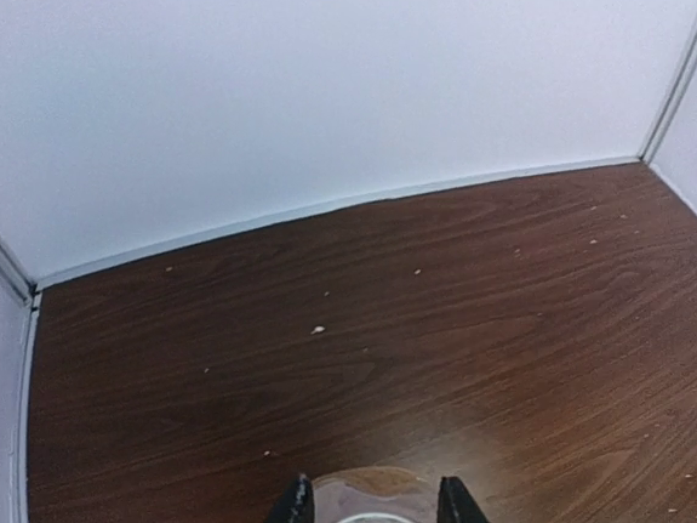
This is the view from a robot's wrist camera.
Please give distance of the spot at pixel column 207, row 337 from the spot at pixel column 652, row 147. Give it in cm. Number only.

91.4

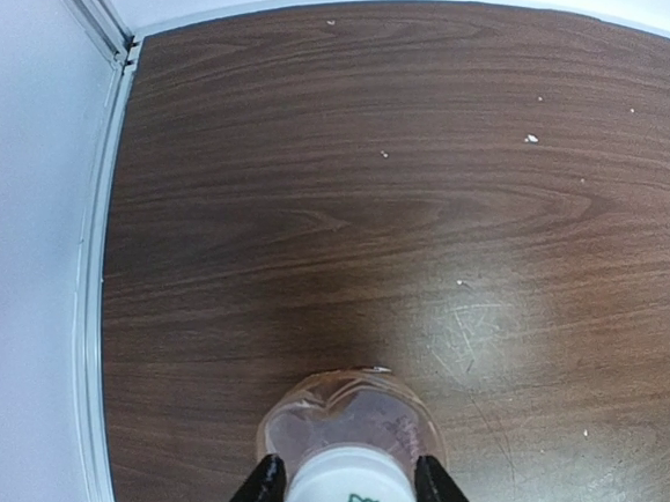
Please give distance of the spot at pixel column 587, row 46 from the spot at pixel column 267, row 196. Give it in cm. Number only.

36.3

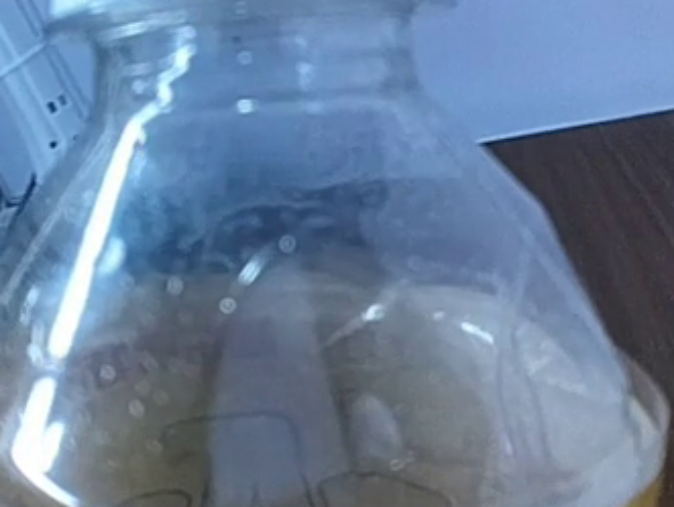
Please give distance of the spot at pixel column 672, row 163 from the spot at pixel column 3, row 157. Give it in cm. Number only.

71.4

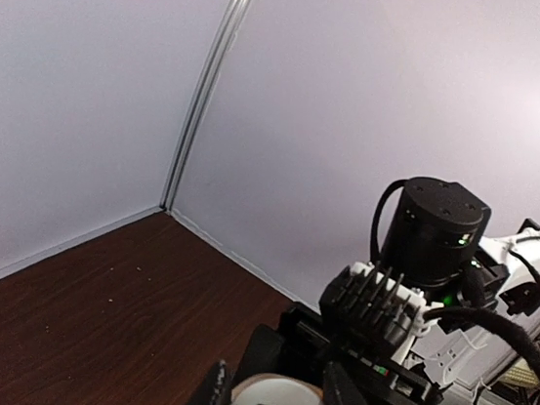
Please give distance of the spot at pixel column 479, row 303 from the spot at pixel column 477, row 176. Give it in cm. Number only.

49.0

